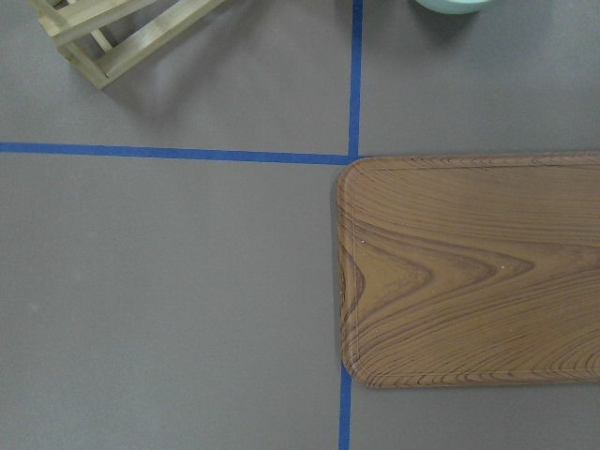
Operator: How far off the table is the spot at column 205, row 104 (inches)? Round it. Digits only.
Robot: 0
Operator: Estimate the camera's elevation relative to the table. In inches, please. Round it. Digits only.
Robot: 17
